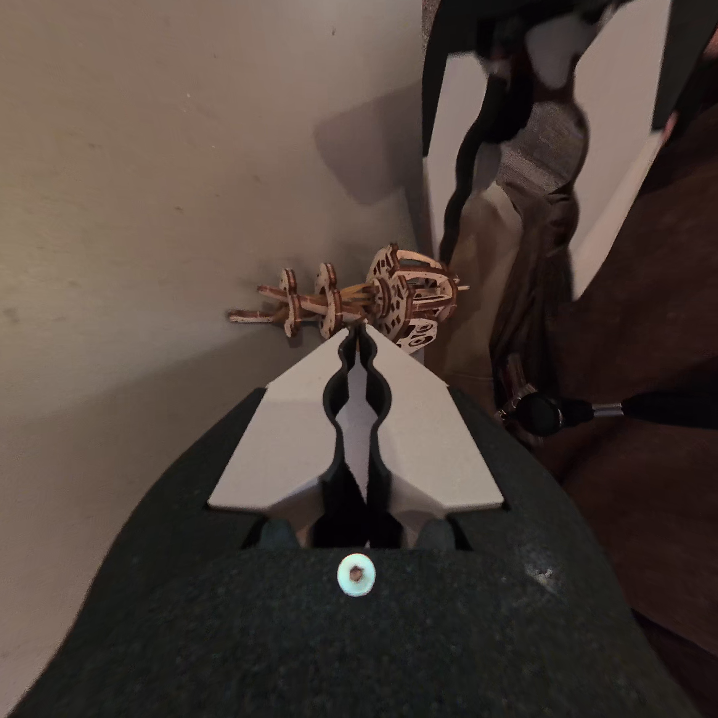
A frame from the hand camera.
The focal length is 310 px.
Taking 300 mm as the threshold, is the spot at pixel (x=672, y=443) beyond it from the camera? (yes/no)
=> no
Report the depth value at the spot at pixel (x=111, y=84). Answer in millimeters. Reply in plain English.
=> I'd estimate 124 mm.
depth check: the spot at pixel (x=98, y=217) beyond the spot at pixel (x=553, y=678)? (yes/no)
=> yes
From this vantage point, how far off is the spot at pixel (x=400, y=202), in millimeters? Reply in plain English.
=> Estimated at 199 mm.
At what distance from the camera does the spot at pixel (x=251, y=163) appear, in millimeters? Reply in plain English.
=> Somewhere near 151 mm.
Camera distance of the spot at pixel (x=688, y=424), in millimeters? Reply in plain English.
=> Its depth is about 182 mm.
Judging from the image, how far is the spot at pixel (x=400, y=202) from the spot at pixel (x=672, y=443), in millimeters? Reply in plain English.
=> Around 229 mm.
